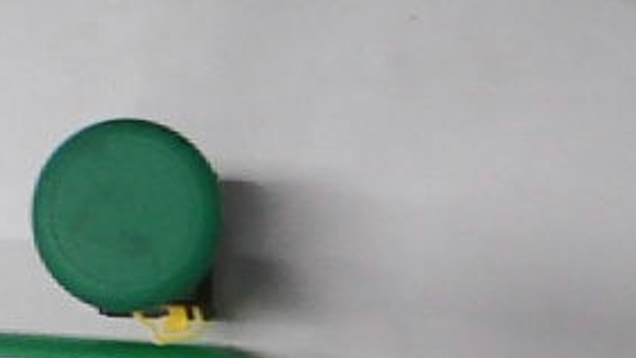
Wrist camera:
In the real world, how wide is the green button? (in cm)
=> 3.7 cm.
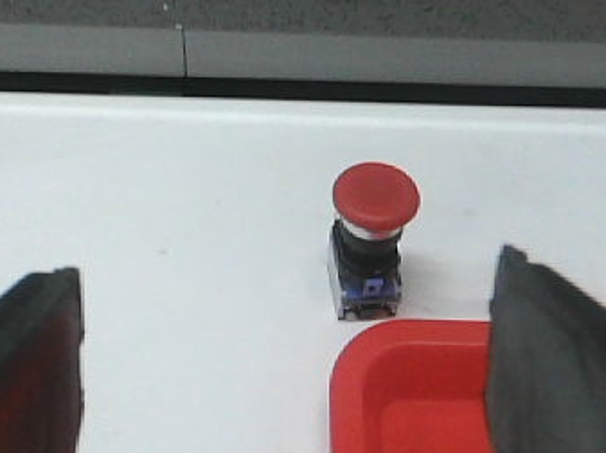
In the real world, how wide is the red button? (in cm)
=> 3.6 cm.
